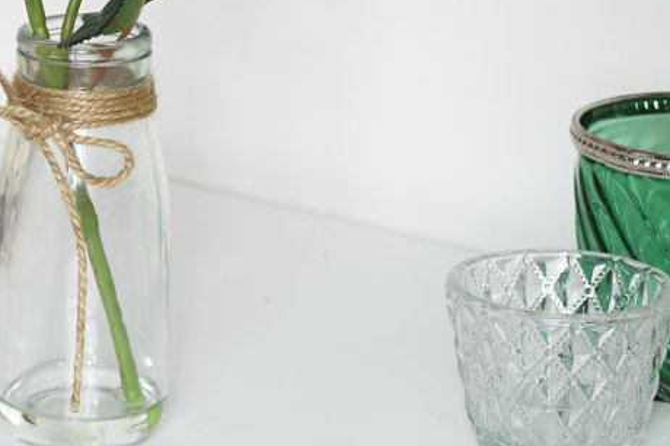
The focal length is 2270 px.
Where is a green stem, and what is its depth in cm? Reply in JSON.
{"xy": [108, 296], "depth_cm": 72.0}
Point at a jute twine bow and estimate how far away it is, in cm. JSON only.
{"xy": [56, 146], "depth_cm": 71.3}
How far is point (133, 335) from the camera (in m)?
0.74
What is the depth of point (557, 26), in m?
0.85
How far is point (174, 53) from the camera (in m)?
0.96
